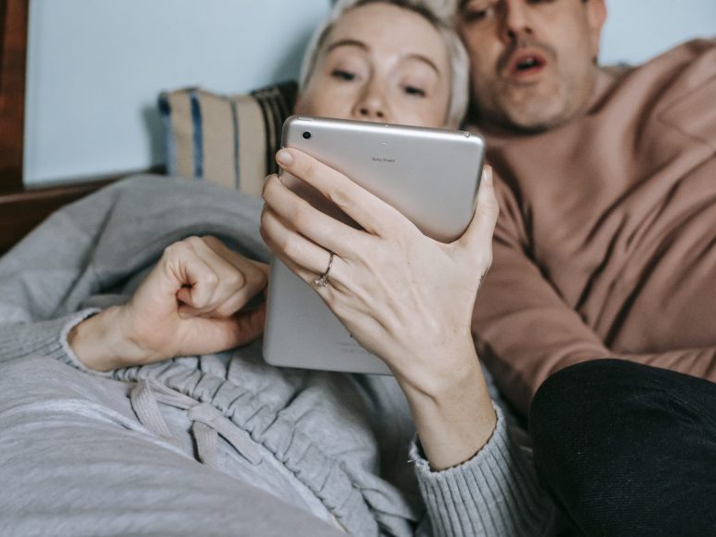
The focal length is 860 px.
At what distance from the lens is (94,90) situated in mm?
1463

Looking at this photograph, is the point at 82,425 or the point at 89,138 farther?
the point at 89,138

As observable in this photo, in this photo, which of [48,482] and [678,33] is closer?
[48,482]

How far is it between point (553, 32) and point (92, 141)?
813 mm

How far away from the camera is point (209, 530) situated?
0.64m

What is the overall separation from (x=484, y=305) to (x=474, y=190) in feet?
1.60

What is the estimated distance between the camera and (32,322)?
1.09m

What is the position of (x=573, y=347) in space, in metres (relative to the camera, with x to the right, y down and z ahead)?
(0.29, 0.11, 1.19)

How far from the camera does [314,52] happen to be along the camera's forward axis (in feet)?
4.64

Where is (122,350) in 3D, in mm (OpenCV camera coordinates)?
(-274, 96, 990)

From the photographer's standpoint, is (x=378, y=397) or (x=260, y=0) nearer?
(x=378, y=397)

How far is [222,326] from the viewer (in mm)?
1039

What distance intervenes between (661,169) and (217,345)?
771mm

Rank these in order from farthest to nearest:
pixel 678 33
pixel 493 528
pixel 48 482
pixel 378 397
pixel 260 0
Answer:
pixel 678 33, pixel 260 0, pixel 378 397, pixel 493 528, pixel 48 482

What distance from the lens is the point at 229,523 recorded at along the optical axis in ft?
2.13

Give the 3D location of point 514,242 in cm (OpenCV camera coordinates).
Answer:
(25, -4, 139)

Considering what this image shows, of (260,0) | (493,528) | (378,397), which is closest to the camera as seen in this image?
(493,528)

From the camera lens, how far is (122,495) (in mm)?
679

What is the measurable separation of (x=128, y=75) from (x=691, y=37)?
52.9 inches

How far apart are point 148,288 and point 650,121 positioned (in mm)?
886

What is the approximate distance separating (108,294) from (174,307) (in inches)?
8.9

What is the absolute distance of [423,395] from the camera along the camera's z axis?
2.82 ft

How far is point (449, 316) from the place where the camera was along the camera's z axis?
830 millimetres
